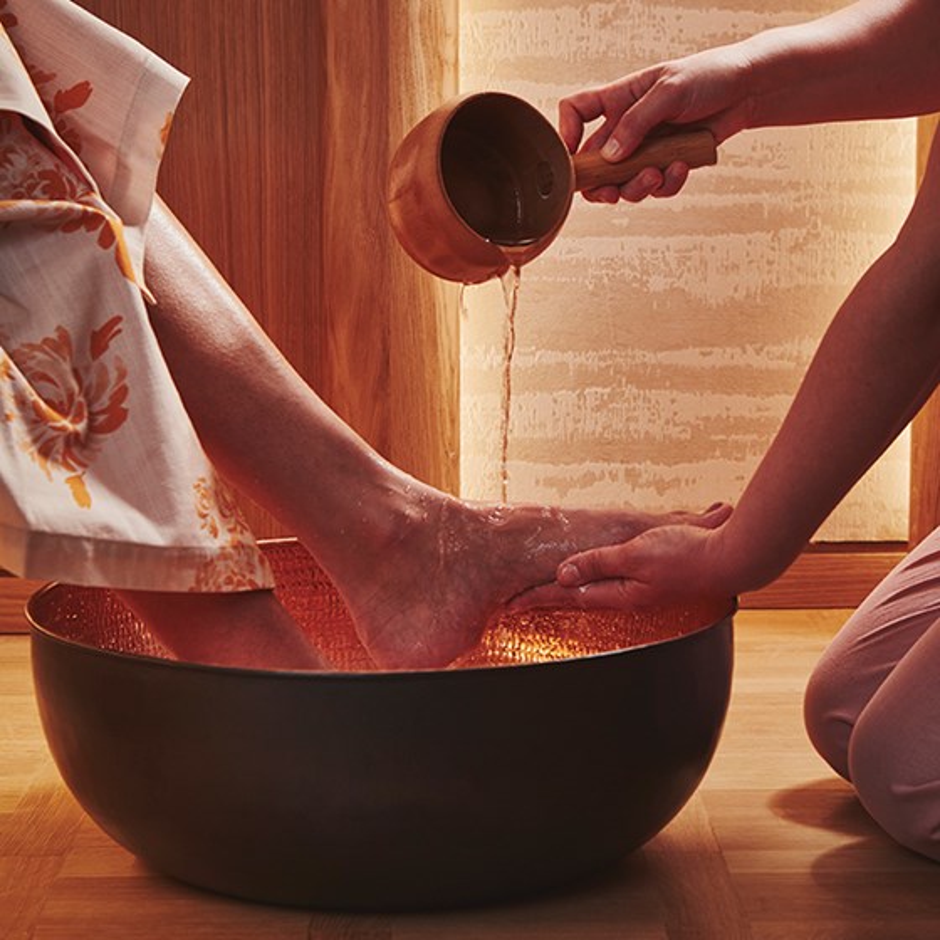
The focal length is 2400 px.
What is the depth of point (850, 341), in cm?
135.8
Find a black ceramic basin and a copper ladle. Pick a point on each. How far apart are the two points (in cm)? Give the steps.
Black ceramic basin: at (381, 747), depth ≈ 127.8 cm
Copper ladle: at (502, 183), depth ≈ 162.1 cm
Gap in the image plane ≈ 34.8 cm
Depth gap = 162.1 − 127.8 = 34.3 cm
Straight-line distance = √(gap in the image plane² + depth gap²) = √(34.8² + 34.3²) = 48.9 cm
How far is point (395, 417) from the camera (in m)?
2.062
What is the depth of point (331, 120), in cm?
201.6
